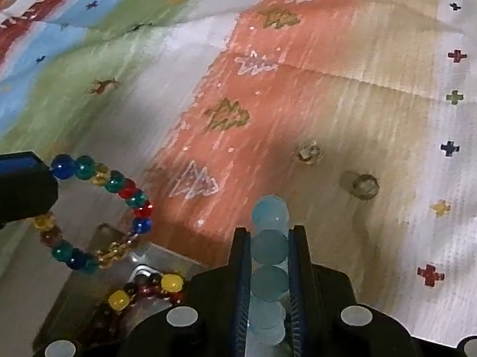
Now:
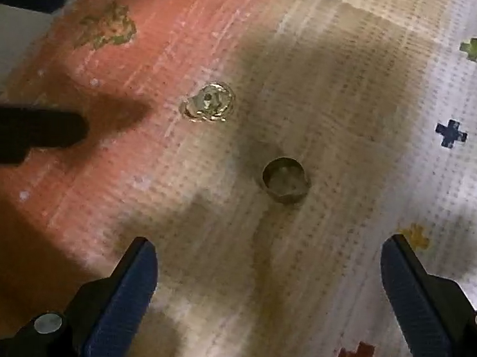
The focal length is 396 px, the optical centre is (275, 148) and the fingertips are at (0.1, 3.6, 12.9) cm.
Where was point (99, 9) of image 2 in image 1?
[215, 104]
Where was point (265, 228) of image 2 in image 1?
[359, 215]
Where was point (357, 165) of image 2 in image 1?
[400, 175]
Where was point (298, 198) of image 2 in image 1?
[373, 195]
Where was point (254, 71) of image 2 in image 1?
[332, 132]
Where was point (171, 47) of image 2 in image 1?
[276, 124]
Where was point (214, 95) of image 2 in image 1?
[313, 148]
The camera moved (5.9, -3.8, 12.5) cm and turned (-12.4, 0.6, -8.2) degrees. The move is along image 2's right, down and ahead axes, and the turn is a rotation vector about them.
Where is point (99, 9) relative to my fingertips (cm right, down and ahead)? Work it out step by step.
Match in image 1: (215, 104)
Lens distortion: too large to triangulate
Estimated depth ≈ 20.7 cm
Right of the camera ≈ -10.4 cm
Down from the camera ≈ -8.2 cm
From the fingertips = (right, down, depth) − fingertips = (-10.4, -8.2, 20.7) − (0.1, 3.6, 12.9) = (-10.5, -11.8, 7.8) cm
Between the fingers? no
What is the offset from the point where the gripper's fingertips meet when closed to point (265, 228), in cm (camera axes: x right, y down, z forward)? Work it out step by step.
Match in image 1: (359, 215)
Lens distortion: small
Without the rotation = (359, 215) rotated by (12.4, -0.6, 8.2) degrees = (349, 140)
Shift in y = 140 − 228 = -88 px
Pixels from centre = 140 − 148 = -8 px
Depth = (focal length × move down − pixels from centre × move ahead) ÷ shift = (396 × (-3.8) − (-8) × 12.5) ÷ (-88) = (-1504.8 − (-100)) ÷ (-88) = -1404.8 ÷ (-88) = 16.0 cm
Right of the camera = (x − centre x) × depth ÷ focal length = (265 − 275) × 16.0 ÷ 396 = -0.4 cm
Down from the camera = (y − centre y) × depth ÷ focal length = (228 − 148) × 16.0 ÷ 396 = 3.2 cm
From the fingertips = (right, down, depth) − fingertips = (-0.4, 3.2, 16.0) − (0.1, 3.6, 12.9) = (-0.5, -0.4, 3.1) cm
Between the fingers? no
